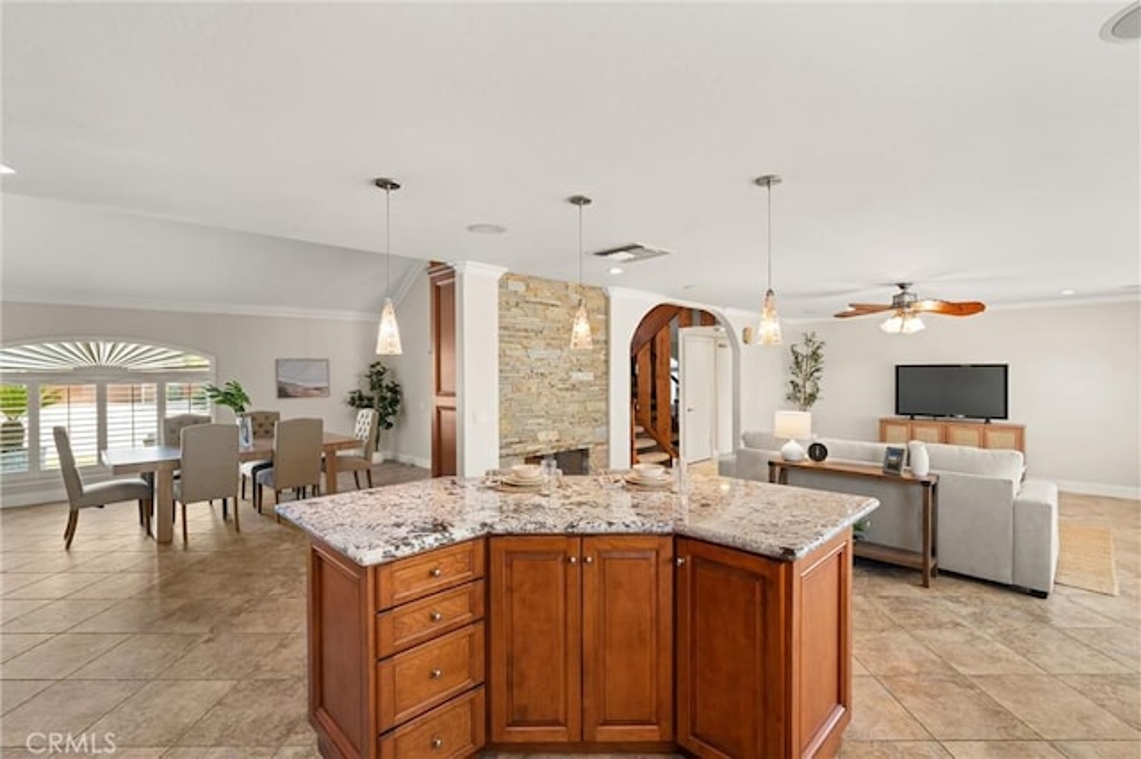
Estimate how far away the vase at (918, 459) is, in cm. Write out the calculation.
Edges: (917, 440), (920, 477)
Actual span ~ 26.8 cm
Apparent span = sqrt((920 - 917)**2 + (477 - 440)**2) = 37 px
Focal length ~ 550 px
Distance = focal length * actual span / apparent span = 550 * 26.8 / 37 = 398.4 cm
